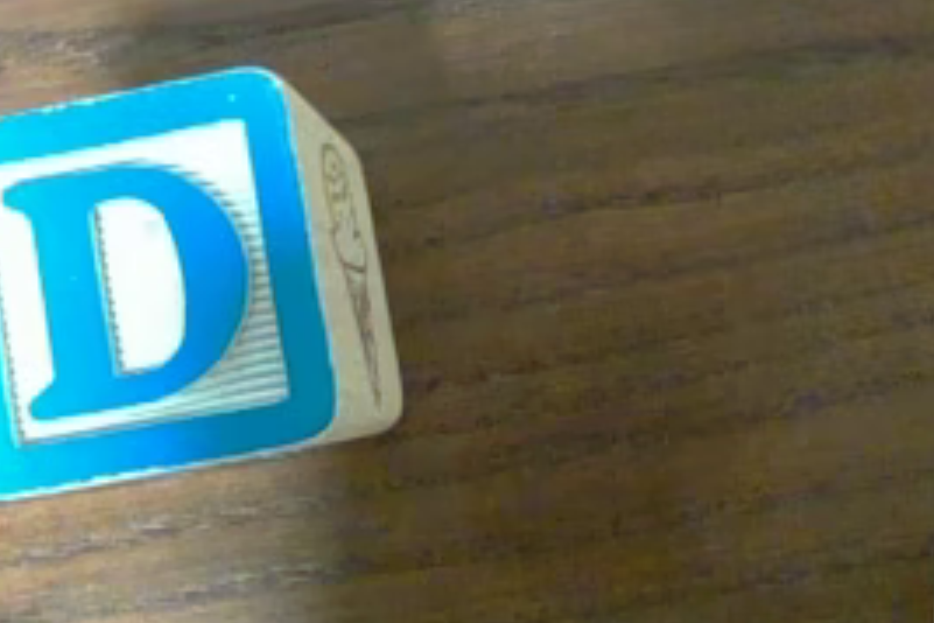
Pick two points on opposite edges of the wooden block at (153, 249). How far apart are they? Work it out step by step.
True span ≈ 3.0 cm
Edges: (125, 94), (193, 462)
Span in pixels = √((193 - 125)² + (462 - 94)²) = 374 px
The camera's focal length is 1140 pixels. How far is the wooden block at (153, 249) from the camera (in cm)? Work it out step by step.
Depth = focal length × true span / span in pixels = 1140 × 3.0 / 374 = 9.1 cm
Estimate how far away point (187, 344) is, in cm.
8.9
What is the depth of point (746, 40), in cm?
11.8
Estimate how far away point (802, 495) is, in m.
0.116
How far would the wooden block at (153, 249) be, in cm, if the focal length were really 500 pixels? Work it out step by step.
Depth = focal length × true span / span in pixels = 500 × 3.0 / 374 = 4.0 cm
